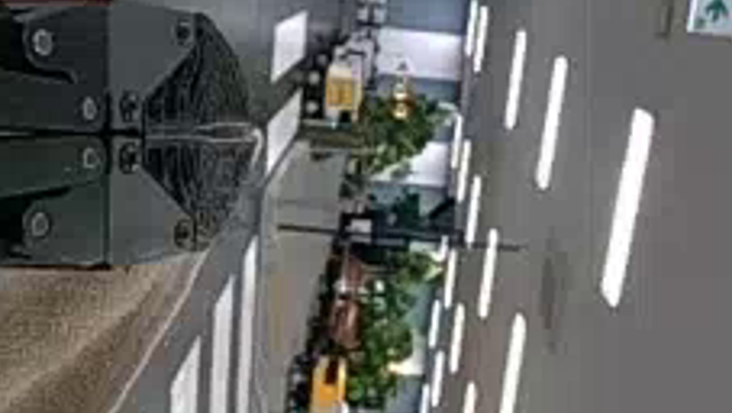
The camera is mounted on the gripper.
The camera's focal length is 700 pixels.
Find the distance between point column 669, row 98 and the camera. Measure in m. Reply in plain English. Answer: It's 3.70 m away.
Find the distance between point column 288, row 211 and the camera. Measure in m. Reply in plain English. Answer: It's 8.26 m away.
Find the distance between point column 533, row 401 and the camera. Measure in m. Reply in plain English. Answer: It's 6.47 m away.
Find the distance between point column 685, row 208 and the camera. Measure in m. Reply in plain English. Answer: It's 3.40 m away.
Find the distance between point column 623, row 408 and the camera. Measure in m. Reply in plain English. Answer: It's 4.12 m away.
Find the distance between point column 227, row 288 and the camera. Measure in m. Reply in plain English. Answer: It's 5.79 m away.
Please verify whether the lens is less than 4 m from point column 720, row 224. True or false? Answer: True
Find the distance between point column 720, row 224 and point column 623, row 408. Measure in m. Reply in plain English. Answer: Straight line: 1.58 m.
